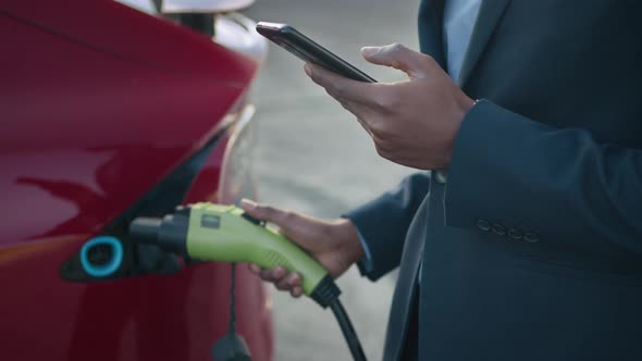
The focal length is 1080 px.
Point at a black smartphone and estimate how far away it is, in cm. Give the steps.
Position in the image: (309, 50)
Edges: (258, 23), (375, 82)
Size in the image = sqrt((375 - 258)**2 + (82 - 23)**2) = 131 px
Physical size ~ 12.9 cm
Distance from the camera = focal length * physical size / size in the image = 1080 * 12.9 / 131 = 106.4 cm
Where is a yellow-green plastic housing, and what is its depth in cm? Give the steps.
Position in the image: (246, 243)
Edges: (189, 221), (325, 273)
Size in the image = sqrt((325 - 189)**2 + (273 - 221)**2) = 146 px
Physical size ~ 17.1 cm
Distance from the camera = focal length * physical size / size in the image = 1080 * 17.1 / 146 = 126.5 cm
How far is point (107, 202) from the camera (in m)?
1.133
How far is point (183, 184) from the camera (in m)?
1.232
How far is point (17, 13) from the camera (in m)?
1.101
